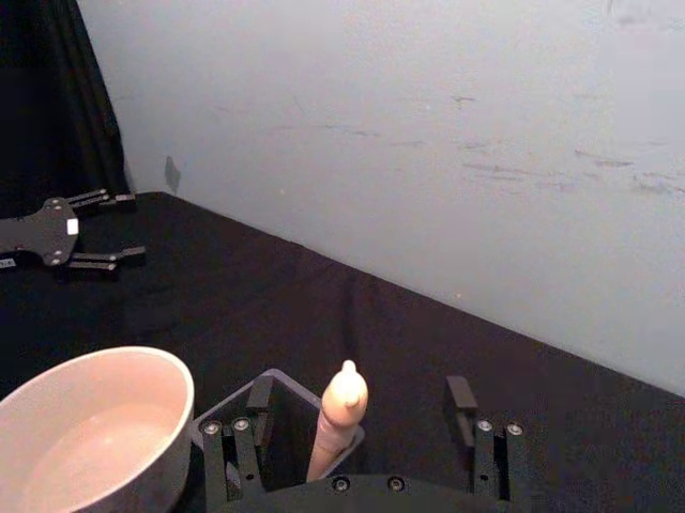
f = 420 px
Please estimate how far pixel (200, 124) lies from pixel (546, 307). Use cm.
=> 57.7 cm
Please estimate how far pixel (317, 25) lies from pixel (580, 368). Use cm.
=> 43.3 cm
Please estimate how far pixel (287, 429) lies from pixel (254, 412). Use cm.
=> 8.4 cm
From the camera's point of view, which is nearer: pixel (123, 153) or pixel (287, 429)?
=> pixel (287, 429)
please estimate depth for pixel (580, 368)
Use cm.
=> 37.1 cm
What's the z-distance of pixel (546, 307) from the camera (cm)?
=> 39.8 cm
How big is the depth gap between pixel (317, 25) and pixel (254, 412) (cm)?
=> 31.3 cm
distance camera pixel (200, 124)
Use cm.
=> 68.7 cm
